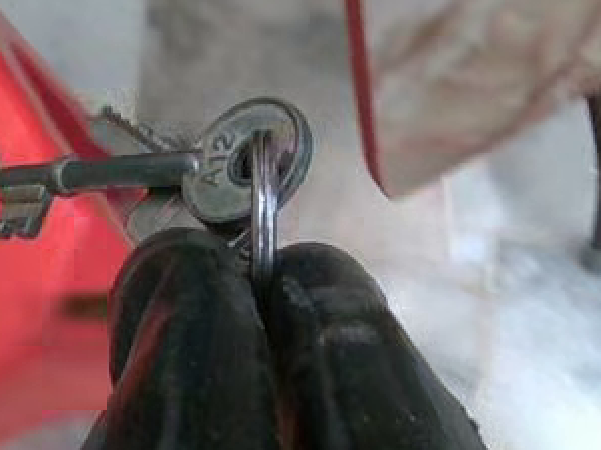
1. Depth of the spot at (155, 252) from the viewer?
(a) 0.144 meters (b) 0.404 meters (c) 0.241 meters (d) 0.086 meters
d
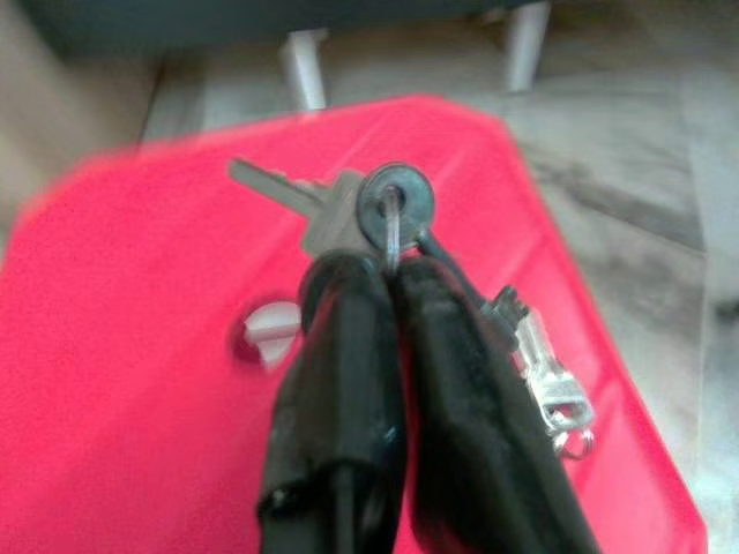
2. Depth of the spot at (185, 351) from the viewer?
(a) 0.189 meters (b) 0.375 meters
a
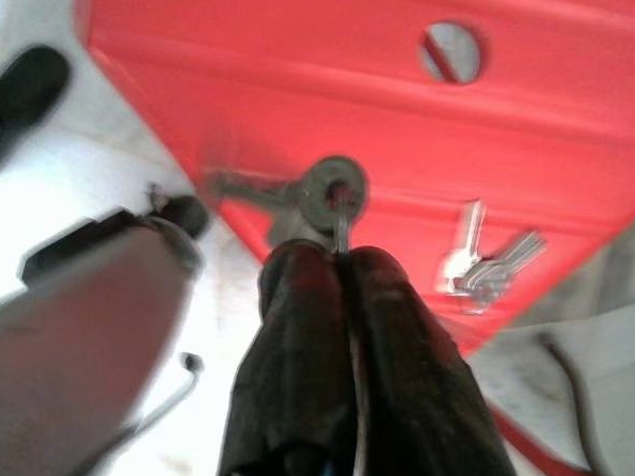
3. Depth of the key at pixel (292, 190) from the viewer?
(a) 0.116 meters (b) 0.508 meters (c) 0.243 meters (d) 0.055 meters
a
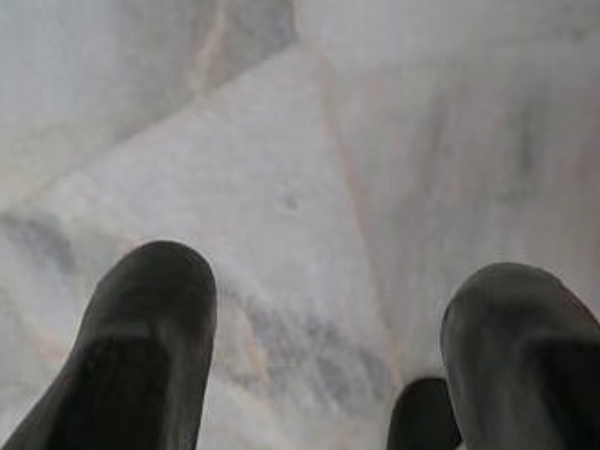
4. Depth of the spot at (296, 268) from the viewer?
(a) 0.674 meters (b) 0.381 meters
a
